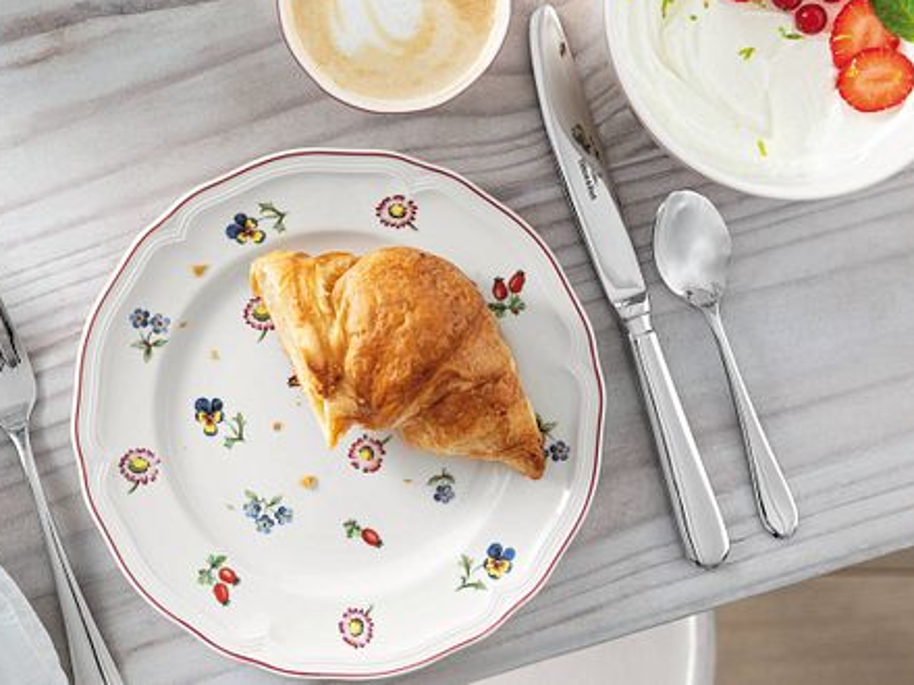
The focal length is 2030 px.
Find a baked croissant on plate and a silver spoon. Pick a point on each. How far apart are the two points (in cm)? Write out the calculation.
Baked croissant on plate: at (399, 351), depth ≈ 75.5 cm
Silver spoon: at (703, 289), depth ≈ 79.2 cm
Offset across the image ≈ 12.3 cm
Depth offset = 79.2 - 75.5 = 3.7 cm
Distance = √(offset across the image² + depth offset²) = √(12.3² + 3.7²) = 12.8 cm
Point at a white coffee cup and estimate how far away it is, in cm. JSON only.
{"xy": [487, 38], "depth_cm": 77.1}
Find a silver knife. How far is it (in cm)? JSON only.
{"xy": [622, 285], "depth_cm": 79.1}
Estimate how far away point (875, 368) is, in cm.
80.3
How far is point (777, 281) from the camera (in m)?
0.81
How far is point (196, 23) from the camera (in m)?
0.81
